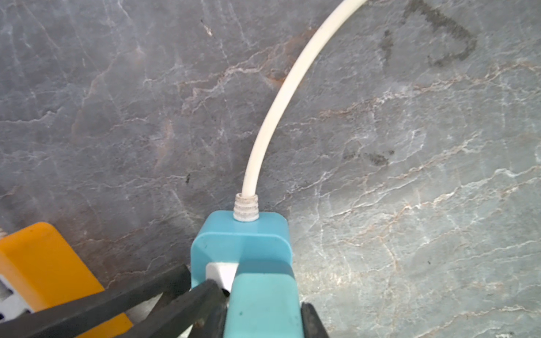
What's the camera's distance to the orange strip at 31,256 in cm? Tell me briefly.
About 12.3 centimeters from the camera.

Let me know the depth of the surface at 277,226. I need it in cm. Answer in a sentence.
The depth is 12.5 centimeters.

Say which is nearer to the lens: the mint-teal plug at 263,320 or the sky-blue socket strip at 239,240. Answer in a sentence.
It's the mint-teal plug.

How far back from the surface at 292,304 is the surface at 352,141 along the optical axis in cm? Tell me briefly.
5.7 centimeters, approximately.

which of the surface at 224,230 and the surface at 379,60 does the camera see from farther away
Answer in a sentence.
It's the surface at 379,60.

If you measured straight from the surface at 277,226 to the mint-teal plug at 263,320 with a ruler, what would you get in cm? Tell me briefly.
Approximately 5.2 centimeters.

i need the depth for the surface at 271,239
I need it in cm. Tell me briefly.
11.4 centimeters, roughly.

